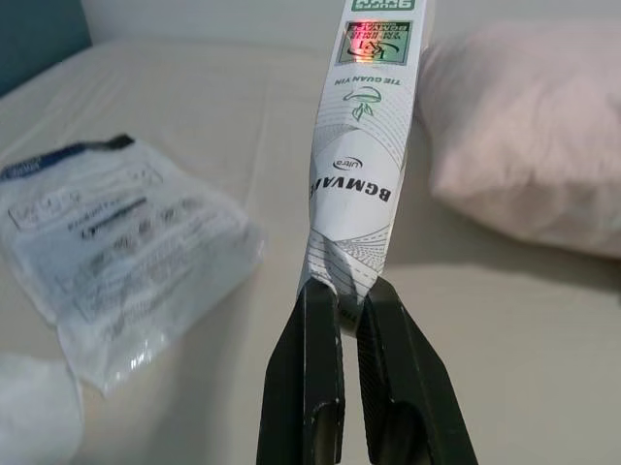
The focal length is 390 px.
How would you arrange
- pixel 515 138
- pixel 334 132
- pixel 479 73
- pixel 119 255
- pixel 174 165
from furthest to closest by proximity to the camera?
pixel 174 165
pixel 119 255
pixel 479 73
pixel 515 138
pixel 334 132

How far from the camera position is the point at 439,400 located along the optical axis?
0.066 meters

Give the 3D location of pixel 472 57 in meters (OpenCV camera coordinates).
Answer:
(0.139, -0.148, 0.344)

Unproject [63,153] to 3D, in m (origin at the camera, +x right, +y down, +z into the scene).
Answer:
(-0.297, -0.091, 0.478)

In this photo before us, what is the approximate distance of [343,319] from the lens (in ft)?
0.325

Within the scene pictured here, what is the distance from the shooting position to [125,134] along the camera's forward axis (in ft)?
1.734

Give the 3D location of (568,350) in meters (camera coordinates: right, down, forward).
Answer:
(0.178, 0.084, 0.277)

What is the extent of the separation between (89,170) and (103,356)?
0.263 meters

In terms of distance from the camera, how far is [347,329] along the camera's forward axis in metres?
0.100

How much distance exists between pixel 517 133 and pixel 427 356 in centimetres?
22.2

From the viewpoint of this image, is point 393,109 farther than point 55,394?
No

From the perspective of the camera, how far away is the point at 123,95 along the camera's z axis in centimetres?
62.7

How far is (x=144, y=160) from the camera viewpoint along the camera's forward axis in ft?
1.574

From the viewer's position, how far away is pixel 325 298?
8.8 cm

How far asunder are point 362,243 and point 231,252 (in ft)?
0.829

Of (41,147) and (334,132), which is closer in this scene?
(334,132)

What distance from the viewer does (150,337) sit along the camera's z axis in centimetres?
28.1

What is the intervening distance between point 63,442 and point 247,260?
0.548ft

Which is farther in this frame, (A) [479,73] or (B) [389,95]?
(A) [479,73]

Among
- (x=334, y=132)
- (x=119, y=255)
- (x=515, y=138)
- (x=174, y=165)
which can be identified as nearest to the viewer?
(x=334, y=132)

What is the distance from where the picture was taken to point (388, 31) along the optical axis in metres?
0.139

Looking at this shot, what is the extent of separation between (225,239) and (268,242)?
38 millimetres

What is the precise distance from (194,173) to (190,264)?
160mm
